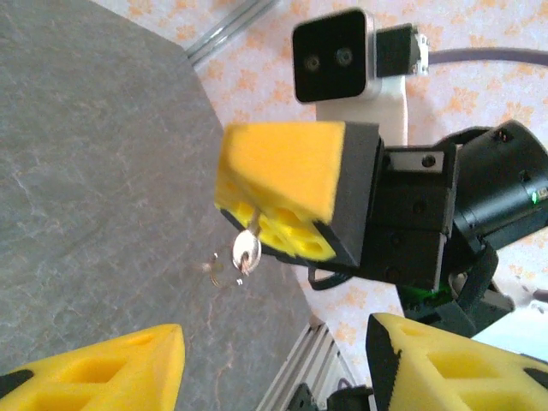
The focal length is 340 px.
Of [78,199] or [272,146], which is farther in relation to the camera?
[78,199]

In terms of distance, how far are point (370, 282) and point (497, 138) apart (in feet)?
1.949

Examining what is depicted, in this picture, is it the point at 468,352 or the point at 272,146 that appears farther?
the point at 272,146

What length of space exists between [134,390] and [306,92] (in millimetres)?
158

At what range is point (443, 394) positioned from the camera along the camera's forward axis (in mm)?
55

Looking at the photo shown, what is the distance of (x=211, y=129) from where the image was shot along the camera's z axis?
2.438ft

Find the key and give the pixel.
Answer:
[247,250]

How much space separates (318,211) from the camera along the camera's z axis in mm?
102

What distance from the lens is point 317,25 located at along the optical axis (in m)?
0.169

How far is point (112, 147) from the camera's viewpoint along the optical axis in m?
0.459

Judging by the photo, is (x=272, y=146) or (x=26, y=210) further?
(x=26, y=210)

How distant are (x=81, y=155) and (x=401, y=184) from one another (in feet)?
1.275

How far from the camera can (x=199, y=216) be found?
1.839 feet

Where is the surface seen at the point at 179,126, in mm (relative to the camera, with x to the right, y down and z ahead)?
(-170, -151, 632)

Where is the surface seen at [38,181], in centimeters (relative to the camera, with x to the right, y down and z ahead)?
(-24.0, -2.5, 34.6)

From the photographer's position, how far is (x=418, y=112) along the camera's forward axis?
2.223 ft

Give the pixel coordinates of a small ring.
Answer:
[217,271]

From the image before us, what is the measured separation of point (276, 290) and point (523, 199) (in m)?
0.526

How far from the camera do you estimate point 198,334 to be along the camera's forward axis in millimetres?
443
